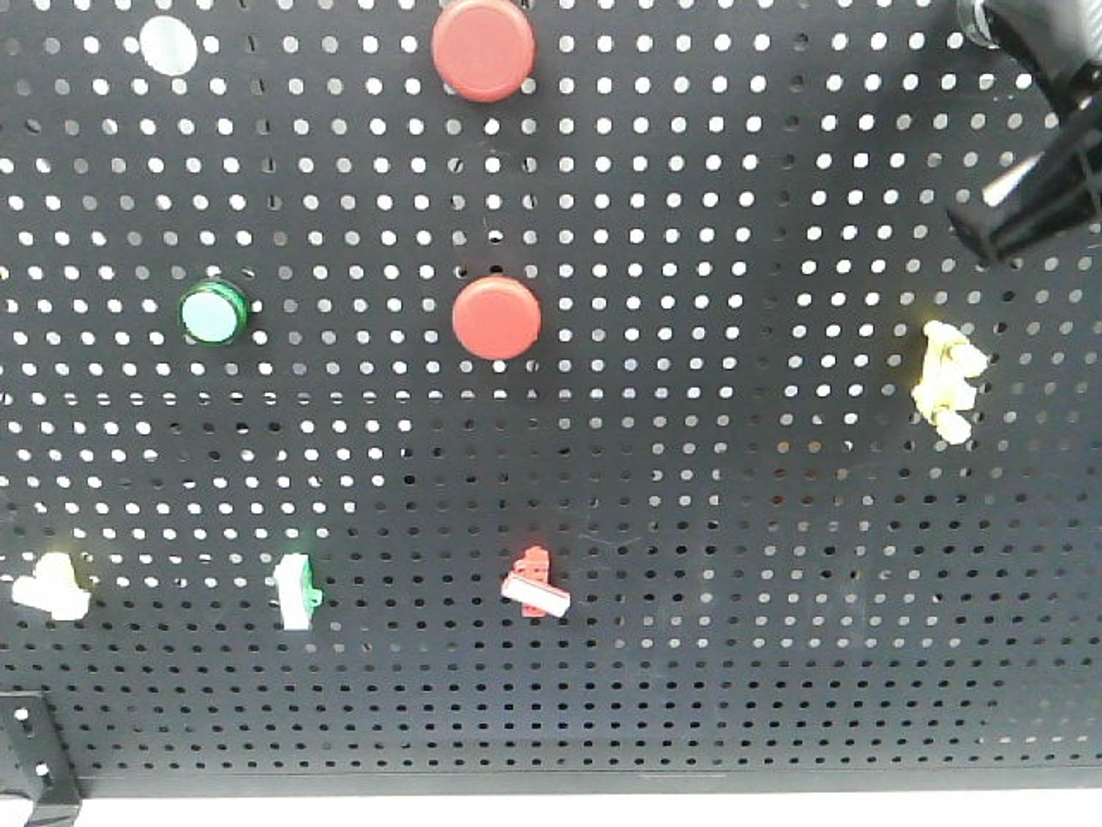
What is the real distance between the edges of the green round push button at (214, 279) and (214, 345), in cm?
2.9
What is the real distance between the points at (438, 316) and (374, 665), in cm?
21.8
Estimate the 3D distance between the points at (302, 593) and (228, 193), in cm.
20.4
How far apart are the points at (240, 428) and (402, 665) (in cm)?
17.0
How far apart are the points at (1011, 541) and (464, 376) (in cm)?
30.4
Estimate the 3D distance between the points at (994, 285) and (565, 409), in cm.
20.8
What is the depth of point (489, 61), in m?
0.324
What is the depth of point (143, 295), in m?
0.388
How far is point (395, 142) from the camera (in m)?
0.358
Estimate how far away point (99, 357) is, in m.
0.400
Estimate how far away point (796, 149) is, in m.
0.364
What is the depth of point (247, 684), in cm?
49.6
